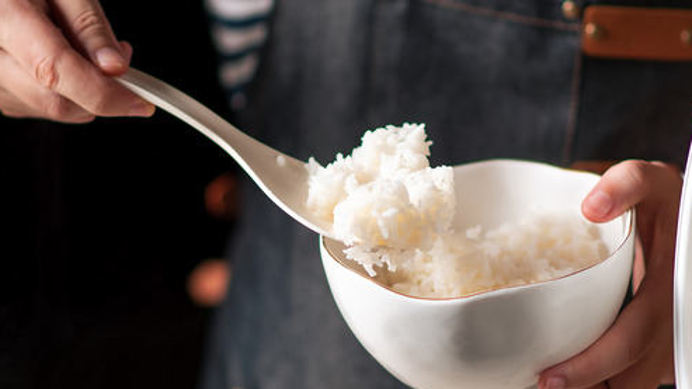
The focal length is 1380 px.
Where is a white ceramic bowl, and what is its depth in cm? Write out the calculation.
Pixel: (489, 320)
Opposite edges: (376, 360), (632, 225)
Span in the image = sqrt((632 - 376)^2 + (360 - 225)^2) = 289 px
Actual span ≈ 12.2 cm
Depth = focal length * actual span / span in the image = 1380 * 12.2 / 289 = 58.3 cm
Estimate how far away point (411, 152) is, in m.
0.611
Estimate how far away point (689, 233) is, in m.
0.578
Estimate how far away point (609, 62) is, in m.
0.827
